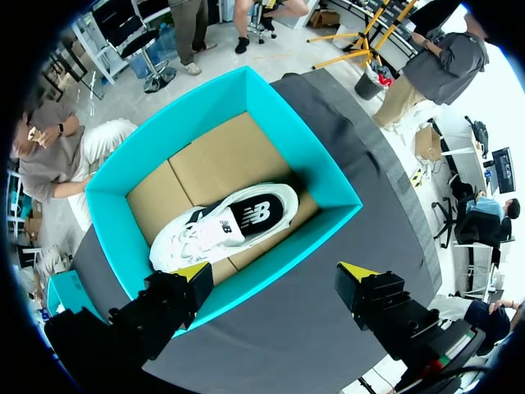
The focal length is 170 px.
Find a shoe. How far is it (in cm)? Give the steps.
Pixel: (214, 233)
Edges: (214, 203), (233, 254)
Apparent span = sqrt((233 - 214)**2 + (254 - 203)**2) = 54 px
Actual span ~ 7.6 cm
Depth = focal length * actual span / apparent span = 170 * 7.6 / 54 = 23.9 cm
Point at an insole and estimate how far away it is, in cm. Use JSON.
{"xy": [256, 213], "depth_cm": 29.1}
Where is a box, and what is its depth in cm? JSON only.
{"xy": [166, 170], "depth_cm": 31.4}
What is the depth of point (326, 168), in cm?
24.7
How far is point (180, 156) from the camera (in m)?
0.322
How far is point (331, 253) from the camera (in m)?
0.355
